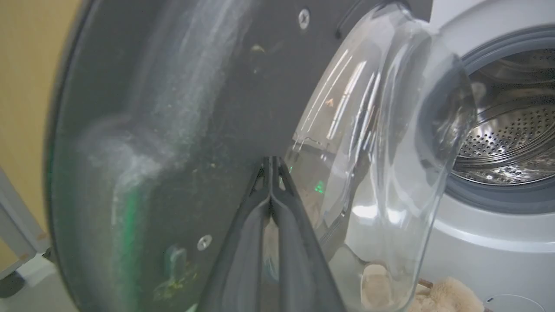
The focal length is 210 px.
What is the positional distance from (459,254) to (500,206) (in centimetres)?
14.5

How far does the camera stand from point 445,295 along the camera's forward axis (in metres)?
0.398

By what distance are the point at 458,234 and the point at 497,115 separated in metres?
0.414

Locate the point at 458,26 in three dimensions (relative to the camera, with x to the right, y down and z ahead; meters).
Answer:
(0.303, -0.207, 0.328)

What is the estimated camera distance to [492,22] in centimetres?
30.5

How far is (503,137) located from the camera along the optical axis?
0.592 m

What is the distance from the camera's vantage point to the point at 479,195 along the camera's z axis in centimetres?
41.6

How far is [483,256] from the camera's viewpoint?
43.7 cm

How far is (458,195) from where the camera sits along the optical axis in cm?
43.4

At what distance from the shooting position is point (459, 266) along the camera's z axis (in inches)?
18.71

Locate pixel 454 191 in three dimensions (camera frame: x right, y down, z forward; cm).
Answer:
(38.3, 8.7, 43.5)

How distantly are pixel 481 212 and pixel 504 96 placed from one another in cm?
39.7

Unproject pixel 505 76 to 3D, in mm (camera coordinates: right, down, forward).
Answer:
(641, -208, 541)

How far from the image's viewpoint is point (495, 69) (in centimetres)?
54.3

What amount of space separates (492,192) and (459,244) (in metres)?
0.137

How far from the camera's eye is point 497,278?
17.25 inches
